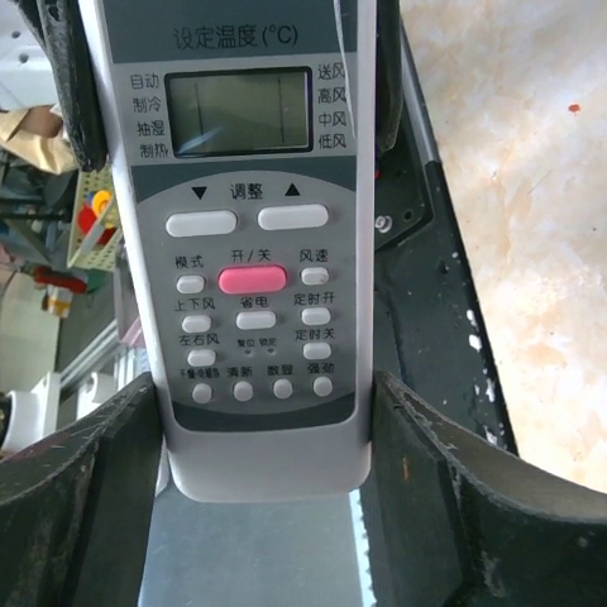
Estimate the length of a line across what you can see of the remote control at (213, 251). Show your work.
True span: about 5.0 cm
Endpoints: (128, 251), (372, 251)
Span in the image = 372 - 128 = 244 px
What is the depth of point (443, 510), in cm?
8.1
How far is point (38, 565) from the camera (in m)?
0.066
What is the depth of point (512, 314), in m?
0.326
